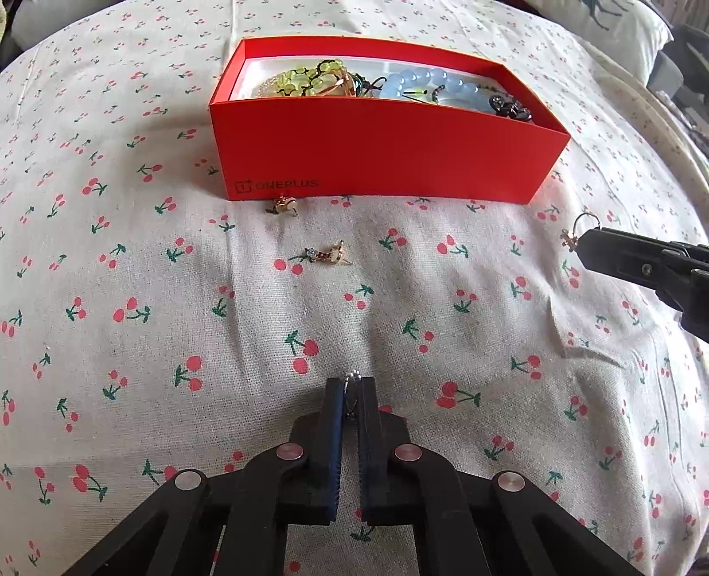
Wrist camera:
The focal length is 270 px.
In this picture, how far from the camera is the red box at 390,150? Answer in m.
0.140 m
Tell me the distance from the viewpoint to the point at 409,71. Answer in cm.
16.4 cm
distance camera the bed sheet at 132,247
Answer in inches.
5.0 in
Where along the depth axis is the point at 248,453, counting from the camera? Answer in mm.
100 mm
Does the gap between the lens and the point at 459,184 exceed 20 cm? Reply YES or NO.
NO
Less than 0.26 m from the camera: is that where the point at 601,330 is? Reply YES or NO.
YES
